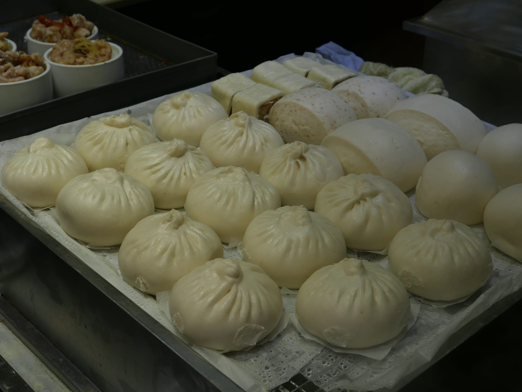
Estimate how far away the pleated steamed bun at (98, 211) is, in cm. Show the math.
Edges: (55, 206), (154, 206)
Actual span: about 9.6 cm
Span in pixels = 154 - 55 = 99 px
Focal length: about 580 px
Depth = focal length * actual span / span in pixels = 580 * 9.6 / 99 = 56.2 cm
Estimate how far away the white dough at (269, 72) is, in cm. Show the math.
Edges: (250, 77), (293, 72)
Actual span: about 6.3 cm
Span in pixels = sqrt((293 - 250)^2 + (77 - 72)^2) = 43 px
Depth = focal length * actual span / span in pixels = 580 * 6.3 / 43 = 85.0 cm
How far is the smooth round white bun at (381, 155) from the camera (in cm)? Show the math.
Edges: (326, 136), (424, 166)
Actual span: about 11.6 cm
Span in pixels = sqrt((424 - 326)^2 + (166 - 136)^2) = 102 px
Depth = focal length * actual span / span in pixels = 580 * 11.6 / 102 = 66.0 cm
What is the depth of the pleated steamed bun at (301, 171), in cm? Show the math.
Edges: (331, 151), (282, 205)
Actual span: about 7.9 cm
Span in pixels = sqrt((331 - 282)^2 + (205 - 151)^2) = 73 px
Depth = focal length * actual span / span in pixels = 580 * 7.9 / 73 = 62.8 cm
